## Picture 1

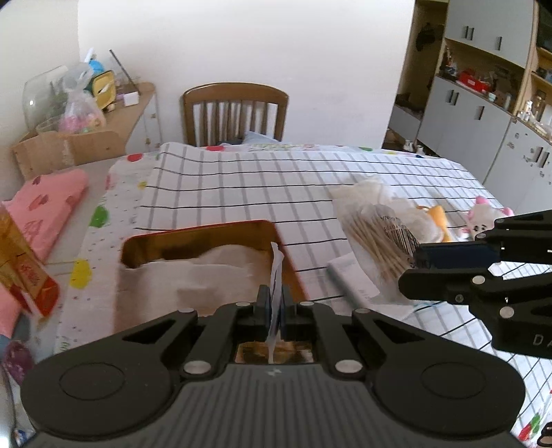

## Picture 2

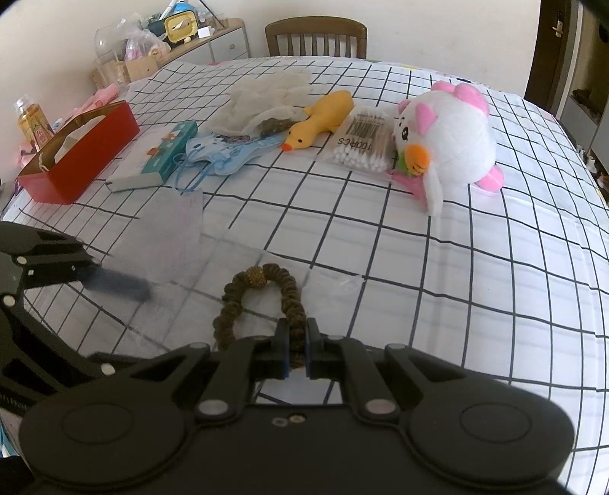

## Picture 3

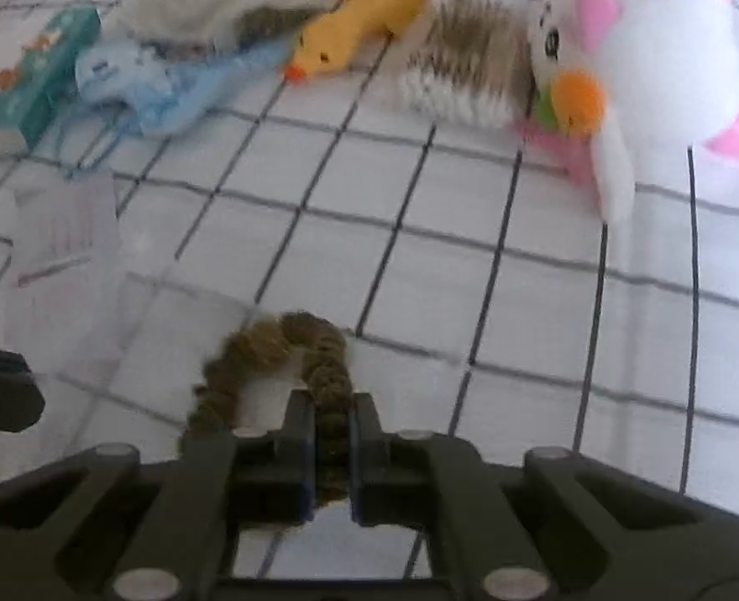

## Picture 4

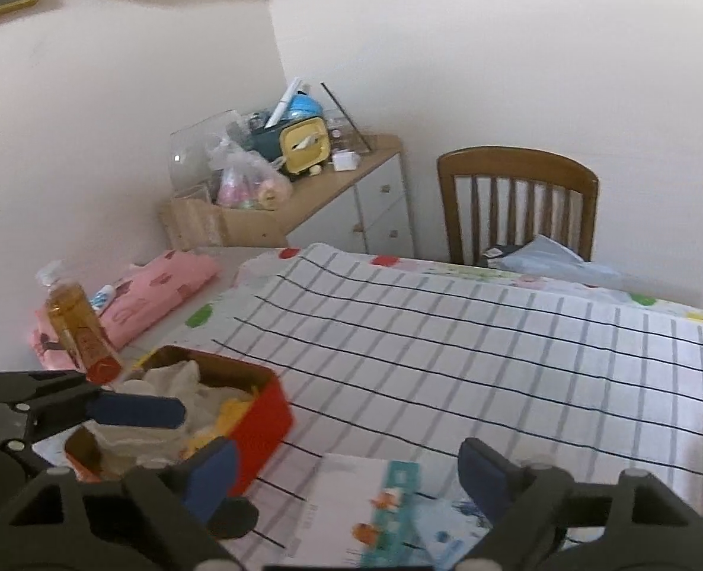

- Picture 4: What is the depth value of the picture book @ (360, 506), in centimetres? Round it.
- Looks like 31 centimeters.
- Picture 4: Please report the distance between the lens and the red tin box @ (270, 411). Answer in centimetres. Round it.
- That's 39 centimeters.
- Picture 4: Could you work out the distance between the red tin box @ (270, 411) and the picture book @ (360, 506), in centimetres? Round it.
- Around 13 centimeters, point to point.
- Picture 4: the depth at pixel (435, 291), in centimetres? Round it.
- I'd say 58 centimeters.
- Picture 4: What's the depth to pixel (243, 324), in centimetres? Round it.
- Looks like 59 centimeters.
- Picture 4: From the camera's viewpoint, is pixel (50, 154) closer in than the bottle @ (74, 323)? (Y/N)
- N.
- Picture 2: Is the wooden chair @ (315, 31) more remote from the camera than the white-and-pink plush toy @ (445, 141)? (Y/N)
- Y.
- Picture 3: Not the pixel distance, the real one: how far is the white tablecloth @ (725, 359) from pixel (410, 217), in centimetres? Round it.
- 13 centimeters
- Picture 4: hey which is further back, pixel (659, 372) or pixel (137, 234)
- It would be pixel (137, 234).
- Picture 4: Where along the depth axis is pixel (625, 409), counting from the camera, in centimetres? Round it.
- Somewhere near 35 centimeters.
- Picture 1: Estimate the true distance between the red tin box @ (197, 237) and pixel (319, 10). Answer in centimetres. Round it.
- About 119 centimeters apart.
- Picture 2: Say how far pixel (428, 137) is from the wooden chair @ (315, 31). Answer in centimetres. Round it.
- I'd say 104 centimeters.
